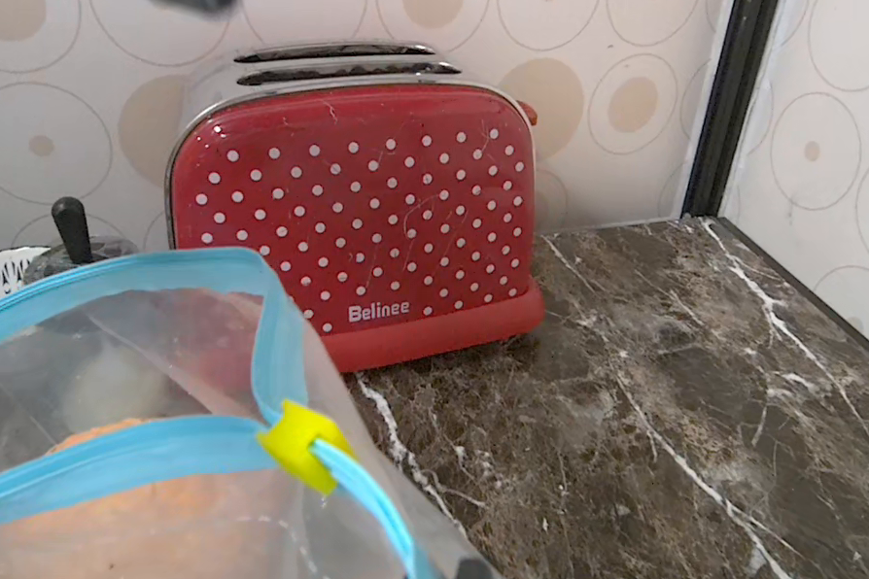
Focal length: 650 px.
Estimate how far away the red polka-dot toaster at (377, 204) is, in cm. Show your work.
Actual size ~ 24.1 cm
Endpoints: (167, 219), (534, 194)
Size in the image = sqrt((534 - 167)**2 + (219 - 194)**2) = 368 px
Depth = focal length * actual size / size in the image = 650 * 24.1 / 368 = 42.6 cm
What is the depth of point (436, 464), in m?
0.416
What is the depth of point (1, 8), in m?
0.490
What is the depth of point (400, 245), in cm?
43.9
